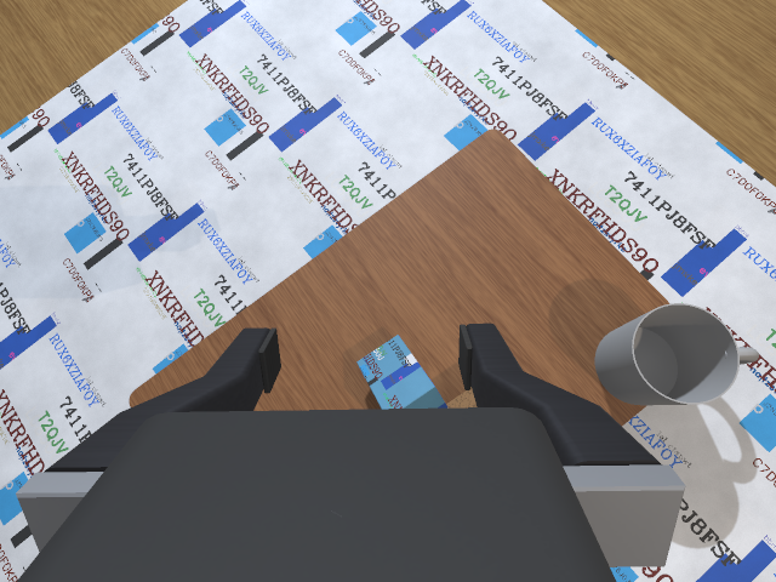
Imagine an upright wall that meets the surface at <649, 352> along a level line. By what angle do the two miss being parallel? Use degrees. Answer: 90°
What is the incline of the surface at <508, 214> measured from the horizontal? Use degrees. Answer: 0°
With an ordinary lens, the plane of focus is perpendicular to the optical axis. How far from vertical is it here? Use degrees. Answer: 74°
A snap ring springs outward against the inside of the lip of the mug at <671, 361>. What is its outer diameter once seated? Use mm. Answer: 68mm
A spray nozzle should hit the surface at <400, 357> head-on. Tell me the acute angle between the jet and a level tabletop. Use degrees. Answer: 52°
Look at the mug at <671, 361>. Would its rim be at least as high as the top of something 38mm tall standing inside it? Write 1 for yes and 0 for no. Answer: 1
